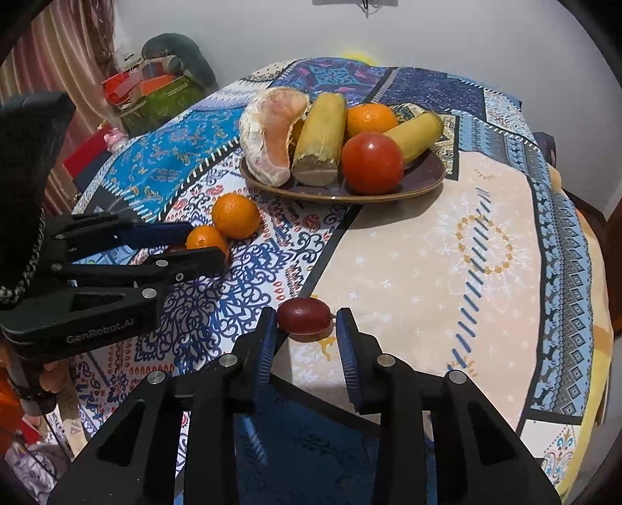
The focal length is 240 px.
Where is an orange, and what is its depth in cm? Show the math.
Location: (236, 218)
Edges: (229, 237), (242, 196)
Apparent size = √((242 - 229)² + (237 - 196)²) = 43 px
True size ≈ 3.1 cm
Distance = focal length · true size / apparent size = 240 · 3.1 / 43 = 17.3 cm
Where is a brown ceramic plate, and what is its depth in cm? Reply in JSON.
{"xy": [424, 174], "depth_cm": 18.2}
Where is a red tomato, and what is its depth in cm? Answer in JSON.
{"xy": [372, 160], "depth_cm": 14.6}
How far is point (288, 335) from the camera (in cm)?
13.0
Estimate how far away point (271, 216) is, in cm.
18.9
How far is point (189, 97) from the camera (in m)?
1.135
